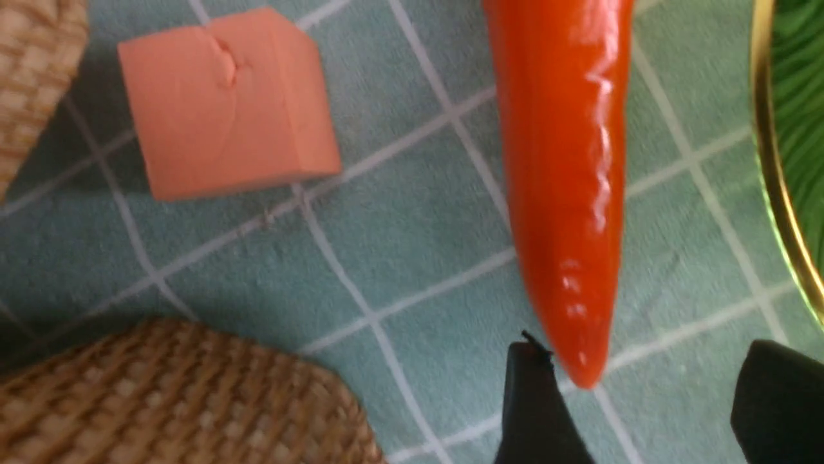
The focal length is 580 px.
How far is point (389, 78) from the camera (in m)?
0.171
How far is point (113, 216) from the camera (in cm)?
18.4
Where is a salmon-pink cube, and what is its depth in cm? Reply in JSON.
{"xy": [226, 102], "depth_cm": 13.5}
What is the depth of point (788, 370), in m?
0.104
